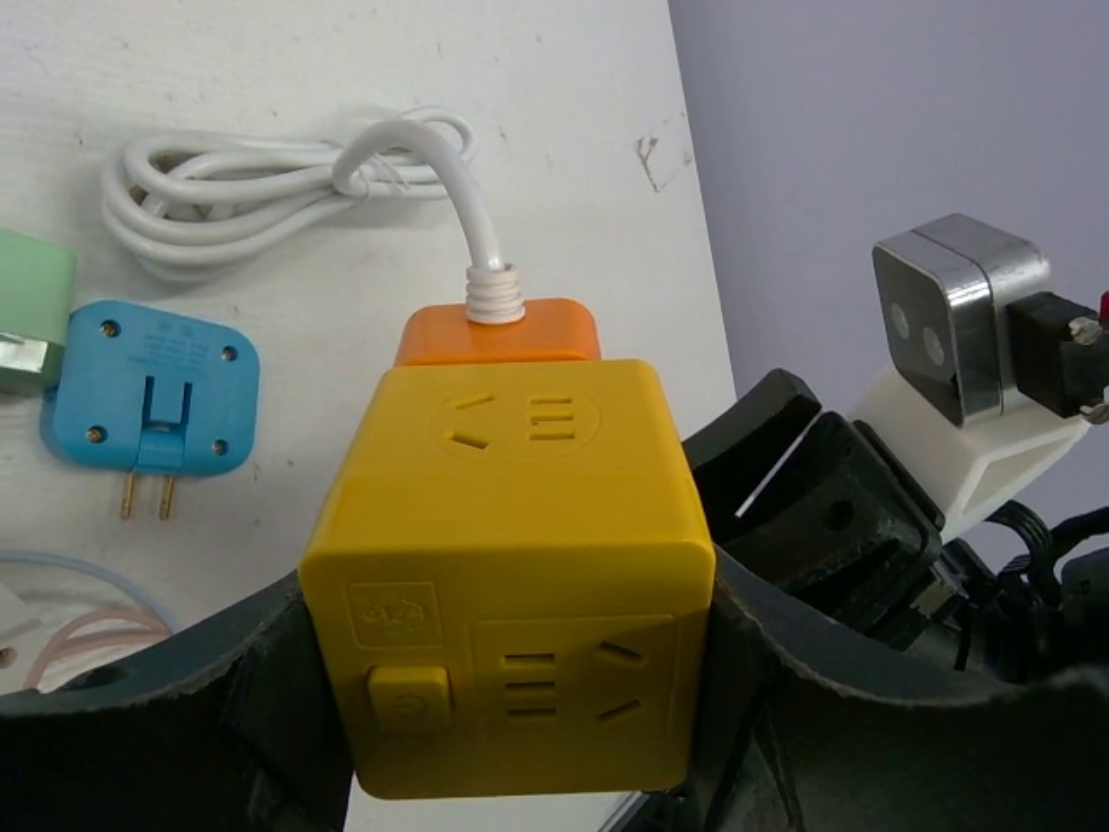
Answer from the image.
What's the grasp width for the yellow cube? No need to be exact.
2 inches
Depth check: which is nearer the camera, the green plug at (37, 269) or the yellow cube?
the yellow cube
